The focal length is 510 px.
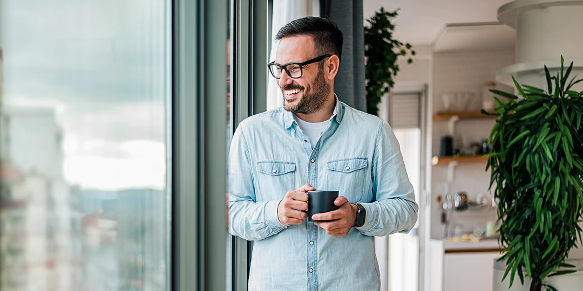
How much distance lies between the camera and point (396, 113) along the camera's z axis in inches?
234

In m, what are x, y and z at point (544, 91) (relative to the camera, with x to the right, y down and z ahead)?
(1.39, -0.29, 2.78)

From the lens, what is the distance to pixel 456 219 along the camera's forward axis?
5.45m

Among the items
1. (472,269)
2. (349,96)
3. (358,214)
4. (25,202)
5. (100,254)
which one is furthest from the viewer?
(472,269)

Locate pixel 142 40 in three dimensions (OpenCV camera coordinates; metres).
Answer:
(-0.25, -0.18, 0.84)

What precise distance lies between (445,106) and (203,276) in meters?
4.93

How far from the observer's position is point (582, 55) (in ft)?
9.56

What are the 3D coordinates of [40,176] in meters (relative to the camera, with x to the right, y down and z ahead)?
(-0.29, 0.04, 0.59)

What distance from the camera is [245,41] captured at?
73.0 inches

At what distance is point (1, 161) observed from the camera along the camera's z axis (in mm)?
535

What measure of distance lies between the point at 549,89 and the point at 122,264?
2558 mm

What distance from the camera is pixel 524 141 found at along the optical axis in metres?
2.70

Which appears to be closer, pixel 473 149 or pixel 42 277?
pixel 42 277

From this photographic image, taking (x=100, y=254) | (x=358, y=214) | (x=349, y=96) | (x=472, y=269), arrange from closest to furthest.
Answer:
1. (x=100, y=254)
2. (x=358, y=214)
3. (x=349, y=96)
4. (x=472, y=269)

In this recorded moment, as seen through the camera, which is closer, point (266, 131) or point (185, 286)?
point (185, 286)

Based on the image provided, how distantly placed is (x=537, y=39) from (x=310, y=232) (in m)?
2.37

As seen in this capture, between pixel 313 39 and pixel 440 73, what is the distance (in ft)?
14.9

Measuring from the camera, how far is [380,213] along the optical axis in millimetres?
1297

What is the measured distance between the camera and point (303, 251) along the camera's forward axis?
1.32 metres

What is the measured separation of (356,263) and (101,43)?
0.90 m

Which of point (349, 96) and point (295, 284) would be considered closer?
point (295, 284)

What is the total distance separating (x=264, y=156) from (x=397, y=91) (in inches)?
190

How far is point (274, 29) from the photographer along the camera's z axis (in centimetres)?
223
